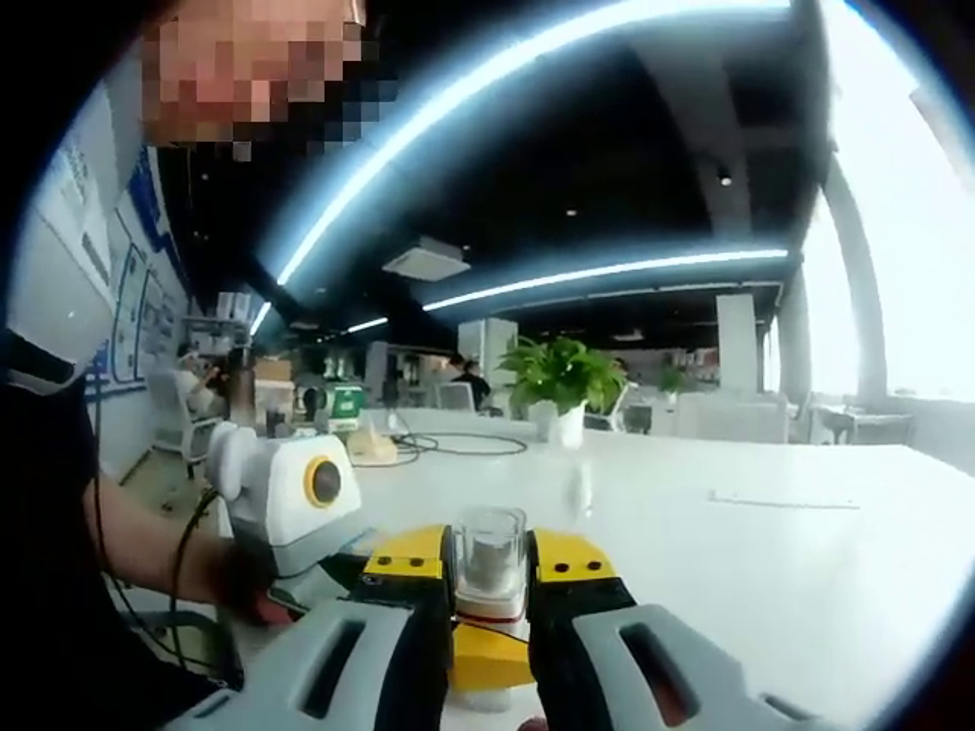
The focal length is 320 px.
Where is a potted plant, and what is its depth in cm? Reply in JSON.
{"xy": [564, 376], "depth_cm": 85.4}
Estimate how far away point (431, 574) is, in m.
0.074
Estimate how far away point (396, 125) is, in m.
1.718
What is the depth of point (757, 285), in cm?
338.7
